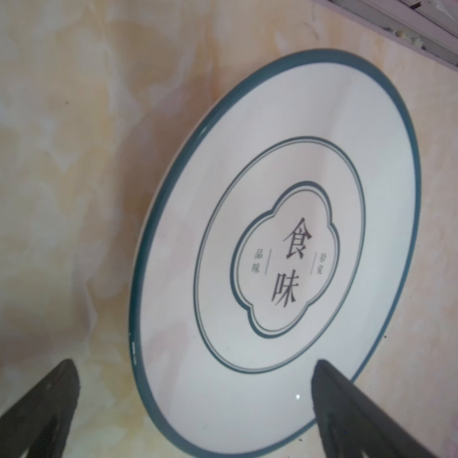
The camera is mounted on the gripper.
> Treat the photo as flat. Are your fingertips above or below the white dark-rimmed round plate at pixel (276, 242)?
below
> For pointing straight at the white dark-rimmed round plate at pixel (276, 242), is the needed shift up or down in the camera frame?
up
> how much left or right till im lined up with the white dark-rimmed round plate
4.6 centimetres to the right
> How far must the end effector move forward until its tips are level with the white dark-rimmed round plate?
around 6.0 centimetres
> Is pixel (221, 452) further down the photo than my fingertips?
yes
